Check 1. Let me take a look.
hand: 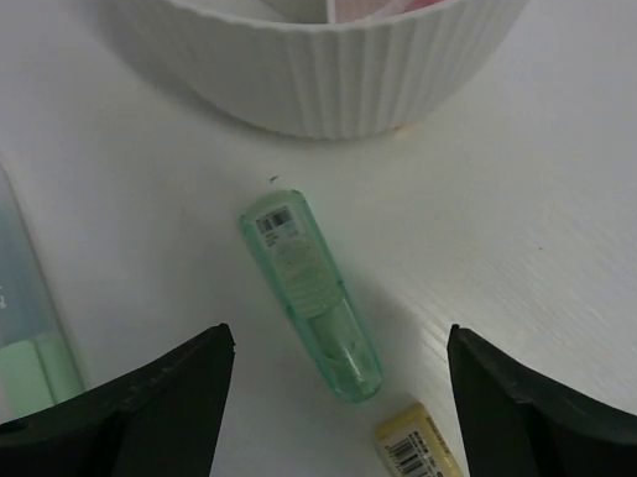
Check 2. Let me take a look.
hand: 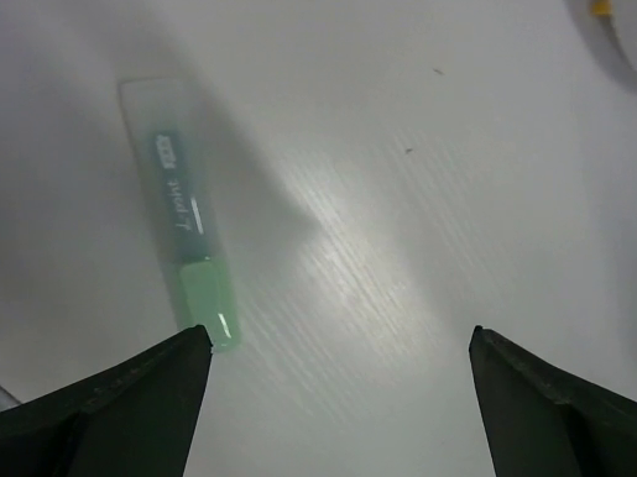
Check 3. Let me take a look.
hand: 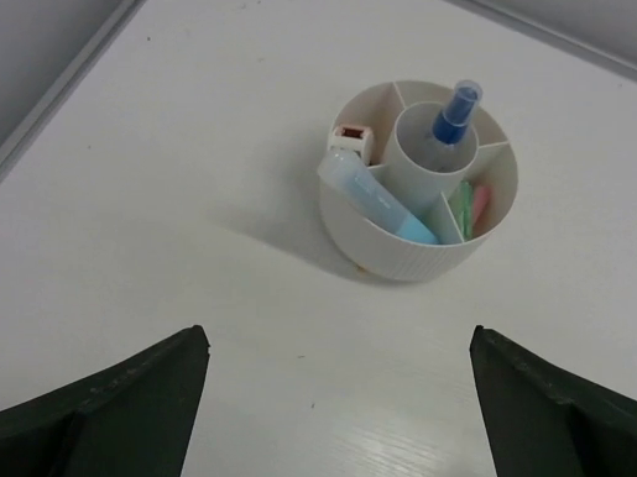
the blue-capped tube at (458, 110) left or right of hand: Right.
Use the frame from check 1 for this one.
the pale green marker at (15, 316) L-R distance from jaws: 12.6 cm to the left.
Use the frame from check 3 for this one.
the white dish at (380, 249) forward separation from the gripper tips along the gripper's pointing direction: 16.2 cm.
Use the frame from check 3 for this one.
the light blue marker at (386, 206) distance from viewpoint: 32.8 cm.
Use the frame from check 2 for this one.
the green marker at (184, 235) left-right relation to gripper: Left.
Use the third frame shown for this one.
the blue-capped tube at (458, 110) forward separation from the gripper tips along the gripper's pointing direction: 20.0 cm.
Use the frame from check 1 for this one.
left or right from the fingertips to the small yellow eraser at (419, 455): Right.
